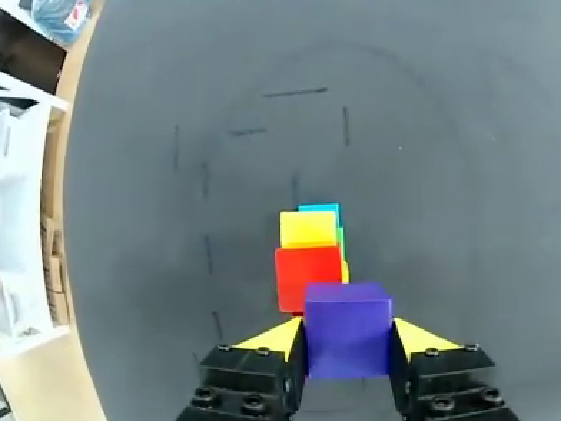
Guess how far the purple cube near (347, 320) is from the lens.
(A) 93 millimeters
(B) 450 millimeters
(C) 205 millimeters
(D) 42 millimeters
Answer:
A
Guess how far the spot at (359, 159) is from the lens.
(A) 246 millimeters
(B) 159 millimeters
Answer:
A
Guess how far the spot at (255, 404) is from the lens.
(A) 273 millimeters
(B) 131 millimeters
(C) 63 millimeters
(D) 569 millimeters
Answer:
C
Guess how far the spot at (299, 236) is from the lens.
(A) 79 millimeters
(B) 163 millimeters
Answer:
B
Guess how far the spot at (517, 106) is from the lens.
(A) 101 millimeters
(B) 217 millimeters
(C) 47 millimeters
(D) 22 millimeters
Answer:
B
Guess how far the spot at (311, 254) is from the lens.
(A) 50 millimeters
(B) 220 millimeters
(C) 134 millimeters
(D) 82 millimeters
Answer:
C
